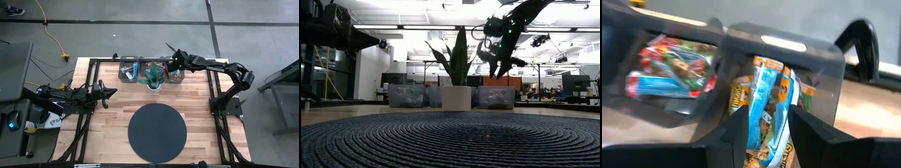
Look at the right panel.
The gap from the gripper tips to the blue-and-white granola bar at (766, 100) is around 74 mm.
